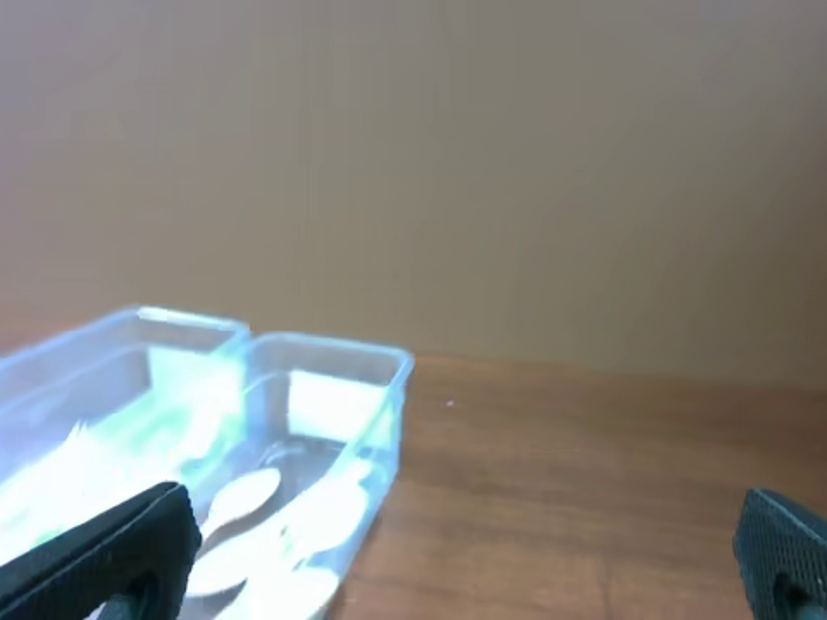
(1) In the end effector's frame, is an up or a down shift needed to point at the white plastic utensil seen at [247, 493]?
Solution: down
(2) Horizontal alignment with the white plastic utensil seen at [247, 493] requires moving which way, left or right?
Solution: left
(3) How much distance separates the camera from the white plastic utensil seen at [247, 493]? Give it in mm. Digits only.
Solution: 406
